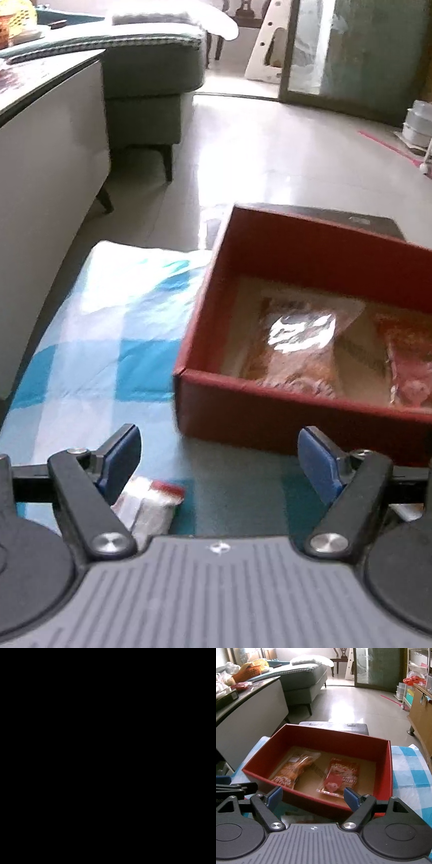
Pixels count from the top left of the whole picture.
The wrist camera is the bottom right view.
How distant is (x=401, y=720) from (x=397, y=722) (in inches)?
3.20

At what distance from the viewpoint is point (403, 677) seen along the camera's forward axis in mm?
1210

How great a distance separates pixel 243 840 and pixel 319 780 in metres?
0.245

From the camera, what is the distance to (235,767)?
43.3cm

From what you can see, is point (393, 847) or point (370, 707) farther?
point (370, 707)

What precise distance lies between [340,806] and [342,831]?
118 millimetres

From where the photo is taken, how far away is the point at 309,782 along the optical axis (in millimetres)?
275

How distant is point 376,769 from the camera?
287mm

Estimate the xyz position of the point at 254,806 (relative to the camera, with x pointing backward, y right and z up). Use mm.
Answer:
(-69, -47, -34)

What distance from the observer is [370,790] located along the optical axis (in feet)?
0.825

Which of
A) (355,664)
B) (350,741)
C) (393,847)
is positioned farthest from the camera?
(355,664)

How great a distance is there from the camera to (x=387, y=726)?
881 mm

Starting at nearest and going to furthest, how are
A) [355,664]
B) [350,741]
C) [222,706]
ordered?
[350,741], [222,706], [355,664]

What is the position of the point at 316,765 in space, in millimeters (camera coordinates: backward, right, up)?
(-307, -19, -25)

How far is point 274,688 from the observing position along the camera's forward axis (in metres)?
0.631

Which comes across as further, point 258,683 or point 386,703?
point 386,703

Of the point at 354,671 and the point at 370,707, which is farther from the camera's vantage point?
the point at 354,671

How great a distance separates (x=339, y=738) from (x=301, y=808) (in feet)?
0.612

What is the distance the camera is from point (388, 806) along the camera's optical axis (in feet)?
0.236

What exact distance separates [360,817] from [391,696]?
1.796m

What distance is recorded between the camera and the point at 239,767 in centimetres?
32.2

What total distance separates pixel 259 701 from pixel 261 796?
611mm

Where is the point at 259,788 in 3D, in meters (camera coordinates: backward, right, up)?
(-0.244, -0.142, -0.073)
